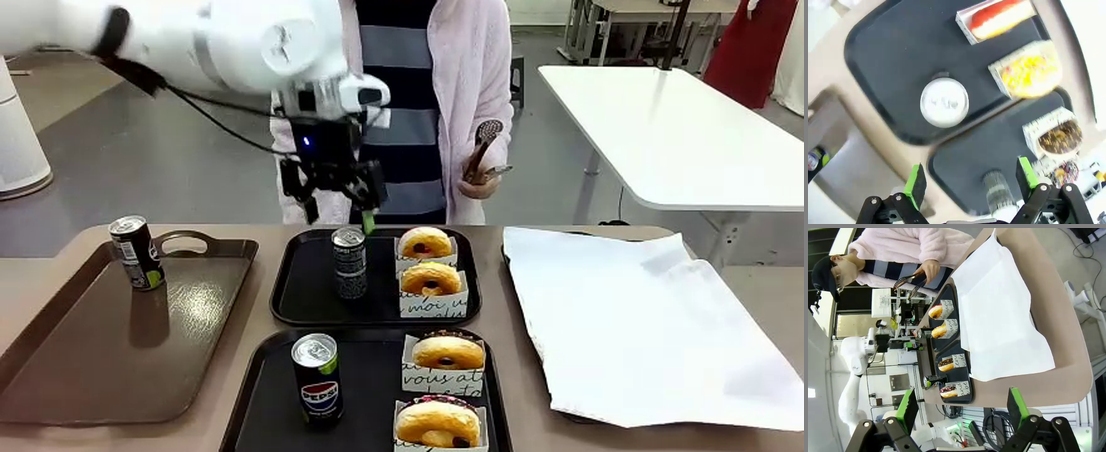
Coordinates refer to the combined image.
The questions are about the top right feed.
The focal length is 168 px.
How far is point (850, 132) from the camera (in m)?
0.300
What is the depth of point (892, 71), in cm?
26.4
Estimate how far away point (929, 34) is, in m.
0.245
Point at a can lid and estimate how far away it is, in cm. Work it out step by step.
Location: (945, 102)
Edge pixels: (944, 77), (944, 127)
Span in pixels = 127 - 77 = 50 px
Real span: about 5.4 cm
Depth = focal length * real span / span in pixels = 168 * 5.4 / 50 = 18.1 cm
